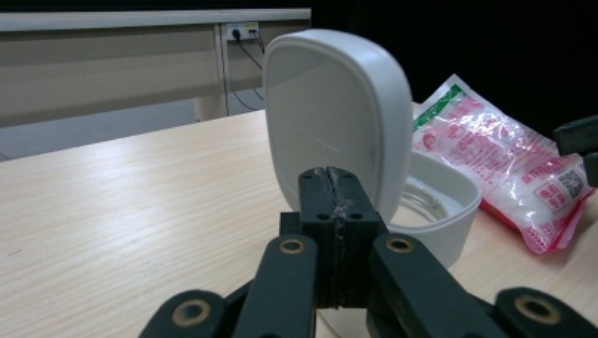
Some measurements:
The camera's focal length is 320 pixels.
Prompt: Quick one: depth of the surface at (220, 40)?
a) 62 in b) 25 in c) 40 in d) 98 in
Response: a) 62 in

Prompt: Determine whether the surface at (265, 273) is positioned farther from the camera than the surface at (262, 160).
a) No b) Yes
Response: a) No

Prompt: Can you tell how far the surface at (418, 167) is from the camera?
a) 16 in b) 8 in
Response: b) 8 in

